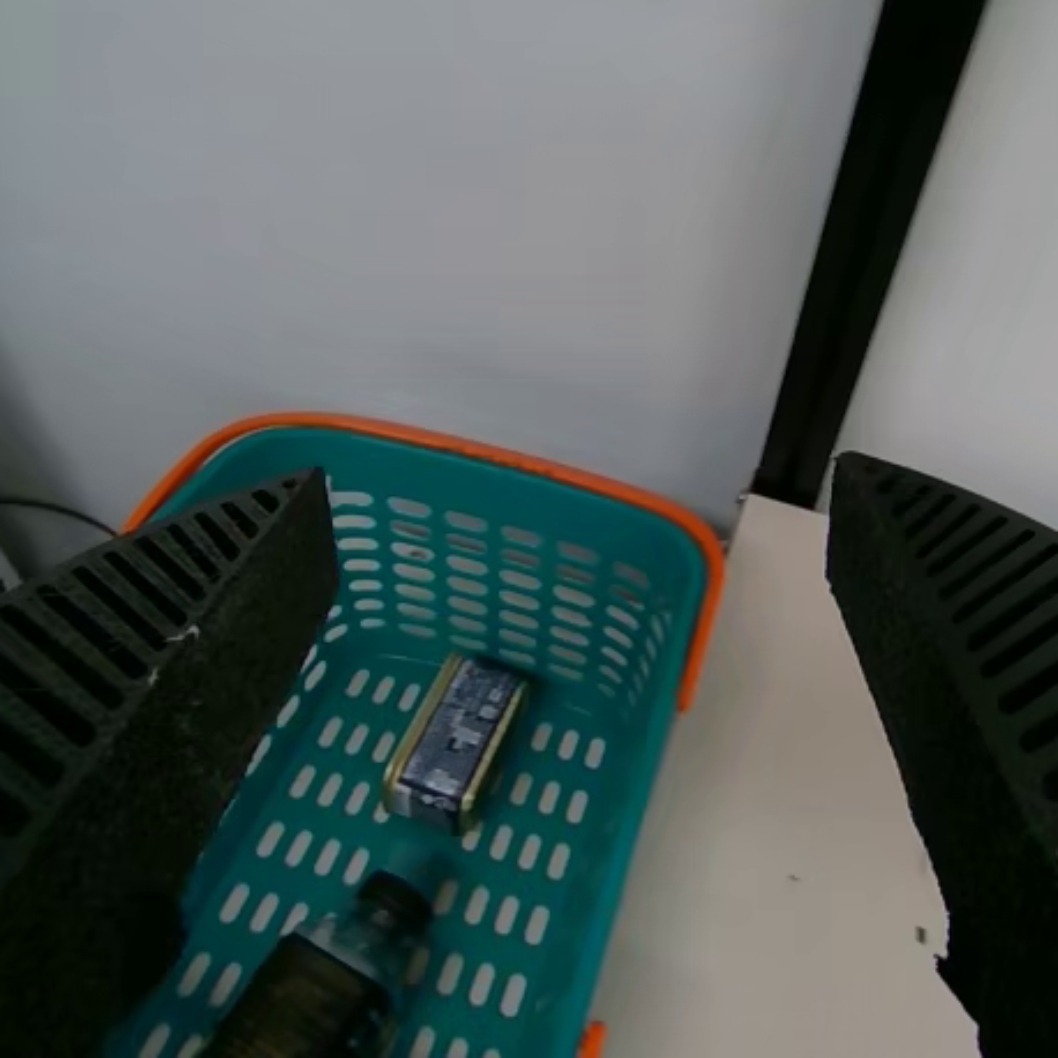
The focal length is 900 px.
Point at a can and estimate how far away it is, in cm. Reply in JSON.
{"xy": [458, 740], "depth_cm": 50.4}
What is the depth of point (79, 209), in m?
0.605
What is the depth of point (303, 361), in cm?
64.3
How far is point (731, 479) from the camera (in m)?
0.591
